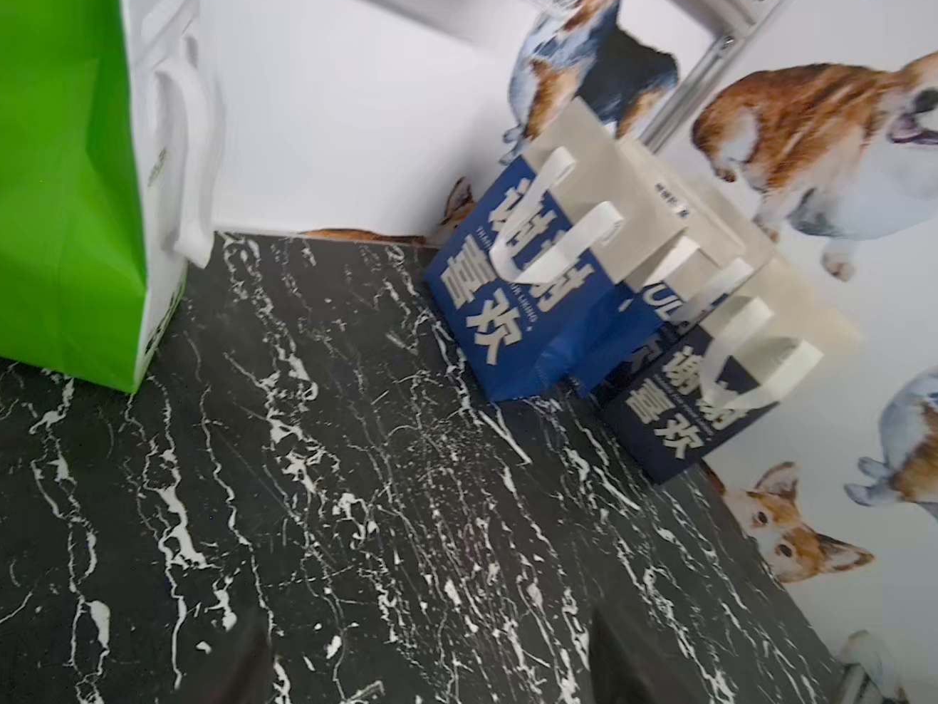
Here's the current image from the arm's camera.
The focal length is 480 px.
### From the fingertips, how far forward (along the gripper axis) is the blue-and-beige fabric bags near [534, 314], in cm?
The blue-and-beige fabric bags near [534, 314] is 42.2 centimetres ahead.

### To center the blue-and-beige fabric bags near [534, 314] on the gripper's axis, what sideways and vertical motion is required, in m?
To line the gripper up with the blue-and-beige fabric bags near [534, 314] in its own frame, it should move 0.108 metres to the right and 0.103 metres down.

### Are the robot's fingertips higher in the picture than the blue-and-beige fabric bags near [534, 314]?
No.

